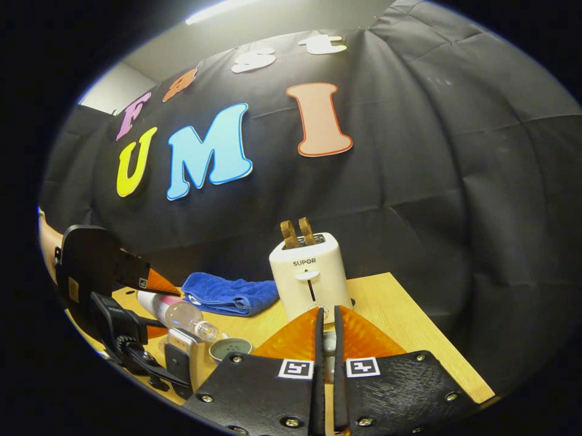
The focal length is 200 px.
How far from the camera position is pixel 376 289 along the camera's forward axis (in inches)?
15.38

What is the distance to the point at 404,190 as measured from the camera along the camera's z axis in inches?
17.94

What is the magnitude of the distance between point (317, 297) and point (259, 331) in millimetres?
147

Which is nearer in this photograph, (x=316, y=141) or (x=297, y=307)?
(x=297, y=307)

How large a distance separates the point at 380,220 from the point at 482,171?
321 mm

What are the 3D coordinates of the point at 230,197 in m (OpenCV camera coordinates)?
(-0.182, -0.070, 0.556)

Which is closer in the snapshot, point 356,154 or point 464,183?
point 464,183

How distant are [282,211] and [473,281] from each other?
0.558 meters

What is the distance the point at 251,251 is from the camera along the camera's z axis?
56.4 cm

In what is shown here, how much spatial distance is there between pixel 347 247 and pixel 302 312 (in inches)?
11.02

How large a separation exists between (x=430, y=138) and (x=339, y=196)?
0.325 metres

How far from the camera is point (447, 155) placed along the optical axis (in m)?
0.342

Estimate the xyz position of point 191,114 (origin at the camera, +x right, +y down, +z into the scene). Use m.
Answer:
(-0.422, -0.459, 0.591)

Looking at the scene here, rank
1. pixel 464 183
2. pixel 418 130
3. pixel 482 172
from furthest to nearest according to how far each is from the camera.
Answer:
pixel 418 130 → pixel 464 183 → pixel 482 172

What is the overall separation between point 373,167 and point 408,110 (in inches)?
9.76

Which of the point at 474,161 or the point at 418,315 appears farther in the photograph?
the point at 474,161

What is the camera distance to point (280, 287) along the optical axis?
0.310m

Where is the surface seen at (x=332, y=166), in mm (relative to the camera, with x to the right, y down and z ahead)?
(114, -167, 523)

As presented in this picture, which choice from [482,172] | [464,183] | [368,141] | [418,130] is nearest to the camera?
[482,172]

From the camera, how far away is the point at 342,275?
0.979 feet

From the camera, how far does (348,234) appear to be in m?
0.519

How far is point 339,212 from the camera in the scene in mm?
523

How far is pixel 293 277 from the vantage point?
0.293m
